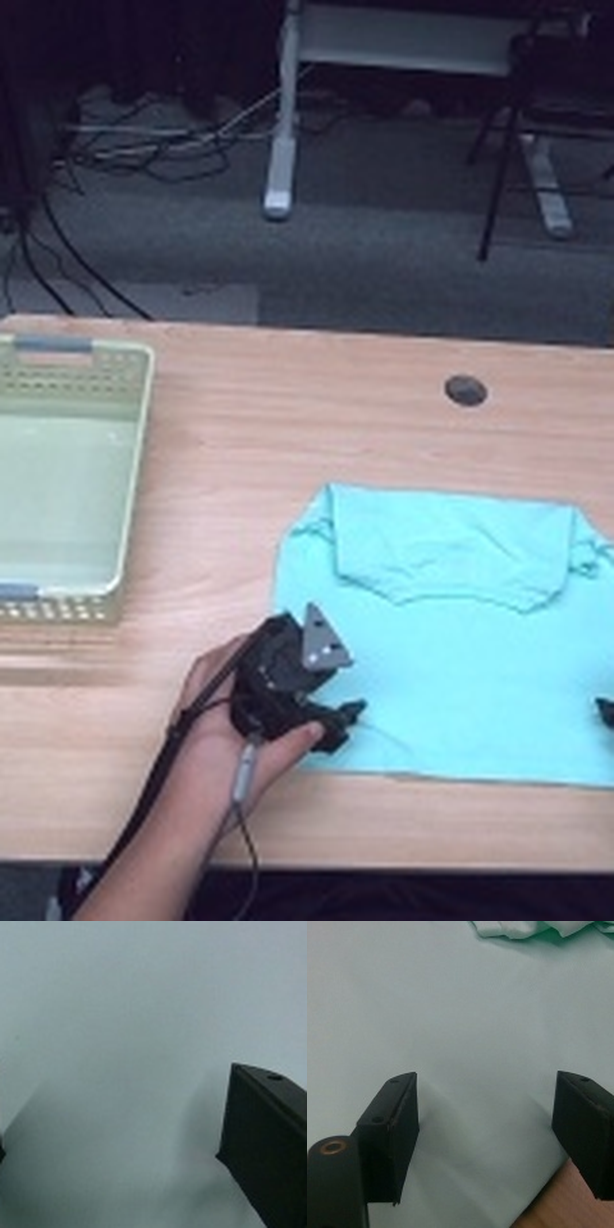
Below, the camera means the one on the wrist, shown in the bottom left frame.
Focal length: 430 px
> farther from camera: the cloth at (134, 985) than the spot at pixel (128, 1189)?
yes
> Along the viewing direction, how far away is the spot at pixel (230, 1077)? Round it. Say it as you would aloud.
ten centimetres
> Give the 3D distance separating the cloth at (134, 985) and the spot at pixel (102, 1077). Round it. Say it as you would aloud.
four centimetres
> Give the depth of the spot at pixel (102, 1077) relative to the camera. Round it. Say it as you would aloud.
ten centimetres
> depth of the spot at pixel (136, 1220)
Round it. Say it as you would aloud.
nine centimetres
